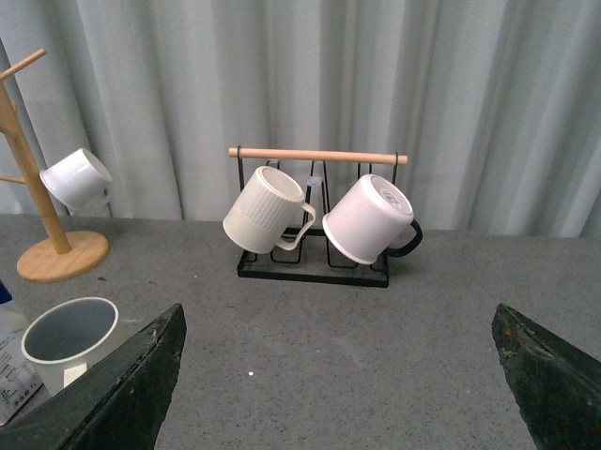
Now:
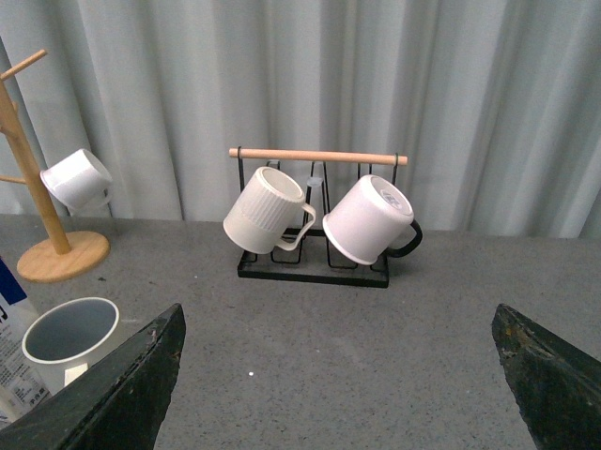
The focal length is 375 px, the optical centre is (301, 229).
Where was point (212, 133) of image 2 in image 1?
[212, 133]
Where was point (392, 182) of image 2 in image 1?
[393, 181]
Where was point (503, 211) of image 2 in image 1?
[504, 210]
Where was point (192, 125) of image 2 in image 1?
[191, 124]
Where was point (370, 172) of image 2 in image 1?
[370, 171]
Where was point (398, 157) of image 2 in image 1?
[398, 157]
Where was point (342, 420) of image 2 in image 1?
[342, 420]
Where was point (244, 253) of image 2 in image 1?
[244, 253]
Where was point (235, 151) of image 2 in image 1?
[234, 150]
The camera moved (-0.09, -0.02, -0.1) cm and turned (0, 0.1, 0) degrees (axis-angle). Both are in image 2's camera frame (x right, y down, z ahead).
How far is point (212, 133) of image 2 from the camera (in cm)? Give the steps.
Match in image 1: (212, 133)
Lens distortion: small
Without the rotation = (212, 133) rotated by (0, -0.1, 0) degrees = (211, 133)
Parallax in x = 211 - 212 = -1 px, too small to triangulate
Estimated depth ≈ 62.3 cm
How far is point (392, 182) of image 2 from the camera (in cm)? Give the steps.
Match in image 1: (393, 181)
Lens distortion: small
Without the rotation = (393, 181) rotated by (0, -0.1, 0) degrees = (392, 181)
Parallax in y = 181 - 182 = -1 px, too small to triangulate
Estimated depth ≈ 53.0 cm
